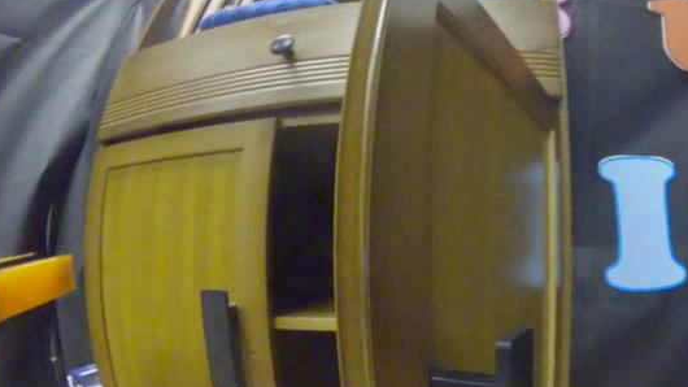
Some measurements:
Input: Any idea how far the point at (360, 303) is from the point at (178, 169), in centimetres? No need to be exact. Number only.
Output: 37
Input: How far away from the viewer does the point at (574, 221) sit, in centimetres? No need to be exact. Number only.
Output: 69
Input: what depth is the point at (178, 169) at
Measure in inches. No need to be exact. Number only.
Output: 17
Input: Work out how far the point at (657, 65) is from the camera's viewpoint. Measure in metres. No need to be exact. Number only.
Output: 0.71
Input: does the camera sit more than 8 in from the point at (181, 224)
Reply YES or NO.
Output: YES
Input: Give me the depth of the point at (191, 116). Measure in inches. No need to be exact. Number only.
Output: 18
